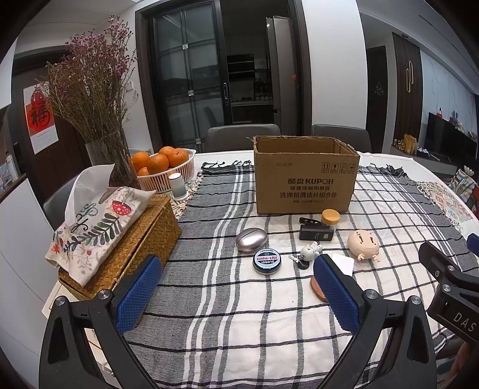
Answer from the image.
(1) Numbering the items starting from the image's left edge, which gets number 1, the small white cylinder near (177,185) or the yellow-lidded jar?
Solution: the small white cylinder
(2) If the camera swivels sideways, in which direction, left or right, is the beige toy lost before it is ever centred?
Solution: left
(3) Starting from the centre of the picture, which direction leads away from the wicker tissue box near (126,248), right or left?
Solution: right
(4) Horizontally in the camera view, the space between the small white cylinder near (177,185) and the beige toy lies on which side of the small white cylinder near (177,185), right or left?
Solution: right
